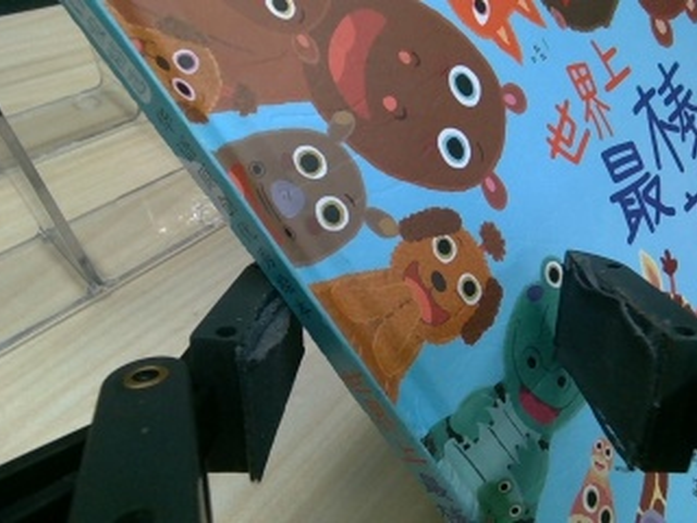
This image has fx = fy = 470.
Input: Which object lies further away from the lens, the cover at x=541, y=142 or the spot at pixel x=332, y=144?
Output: The cover at x=541, y=142
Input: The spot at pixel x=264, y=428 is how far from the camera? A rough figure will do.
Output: 8 centimetres
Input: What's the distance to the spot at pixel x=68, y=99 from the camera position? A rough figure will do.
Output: 30 centimetres
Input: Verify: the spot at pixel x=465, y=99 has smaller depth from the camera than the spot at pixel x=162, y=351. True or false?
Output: True
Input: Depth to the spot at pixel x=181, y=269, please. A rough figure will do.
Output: 22 centimetres
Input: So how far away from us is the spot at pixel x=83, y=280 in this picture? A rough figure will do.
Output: 22 centimetres
